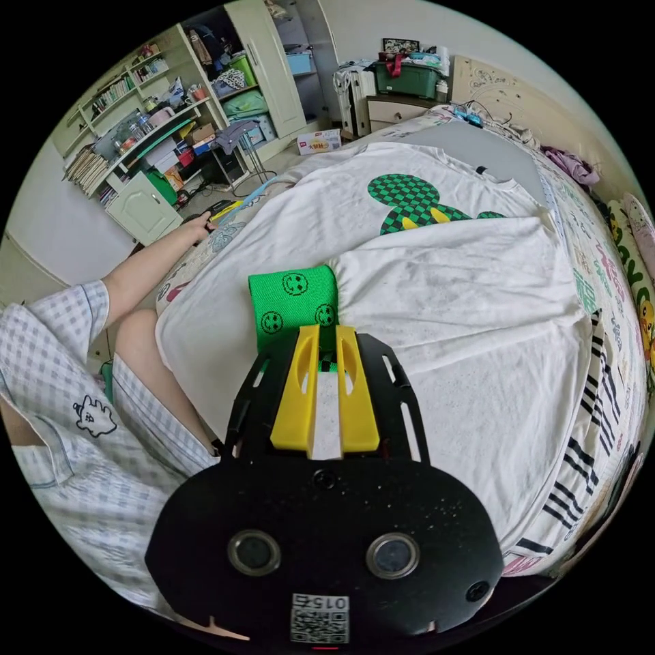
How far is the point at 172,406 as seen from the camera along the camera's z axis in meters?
0.32

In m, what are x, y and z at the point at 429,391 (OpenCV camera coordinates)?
(0.113, 0.065, 0.191)

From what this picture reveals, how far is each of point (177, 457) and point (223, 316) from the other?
0.33 m

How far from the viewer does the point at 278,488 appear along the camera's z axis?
0.137 feet

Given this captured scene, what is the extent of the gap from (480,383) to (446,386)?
4.8 centimetres

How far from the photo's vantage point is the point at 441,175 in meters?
0.32

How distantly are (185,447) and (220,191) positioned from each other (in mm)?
2507

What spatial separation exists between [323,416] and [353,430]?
144 millimetres

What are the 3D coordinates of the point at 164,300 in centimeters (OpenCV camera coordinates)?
(-34.9, -7.0, 32.0)

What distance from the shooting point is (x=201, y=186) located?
174.7 cm

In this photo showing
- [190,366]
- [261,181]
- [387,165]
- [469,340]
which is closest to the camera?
[469,340]

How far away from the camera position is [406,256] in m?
0.24

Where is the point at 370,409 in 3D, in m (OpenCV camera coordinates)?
(0.016, 0.030, 0.070)

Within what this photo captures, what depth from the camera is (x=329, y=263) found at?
0.23 metres

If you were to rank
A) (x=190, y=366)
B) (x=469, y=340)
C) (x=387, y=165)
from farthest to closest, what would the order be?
(x=387, y=165) > (x=190, y=366) > (x=469, y=340)

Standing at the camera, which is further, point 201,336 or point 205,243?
point 205,243

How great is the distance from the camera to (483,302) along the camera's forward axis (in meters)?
0.20

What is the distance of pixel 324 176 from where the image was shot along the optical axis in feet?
1.17

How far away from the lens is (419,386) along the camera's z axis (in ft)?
0.64

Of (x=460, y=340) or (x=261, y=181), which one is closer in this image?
(x=460, y=340)

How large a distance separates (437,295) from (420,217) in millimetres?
167

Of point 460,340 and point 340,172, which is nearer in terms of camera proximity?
point 460,340

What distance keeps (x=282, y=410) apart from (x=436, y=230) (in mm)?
324
